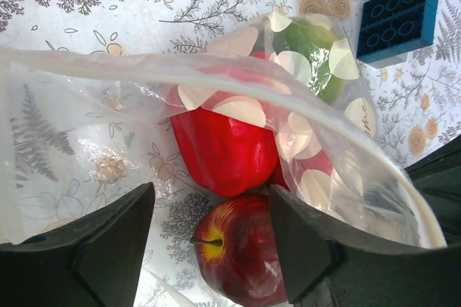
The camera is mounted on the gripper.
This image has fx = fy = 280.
Operator: If the photo were read like a map with north at the top, which of the red pepper @ 227,147 or the glossy red plastic apple @ 232,240 would be further south?
Robot: The glossy red plastic apple.
Operator: Turn this picture through a half turn: is the bag @ 74,141 then on the right or left of it?
Robot: Right.
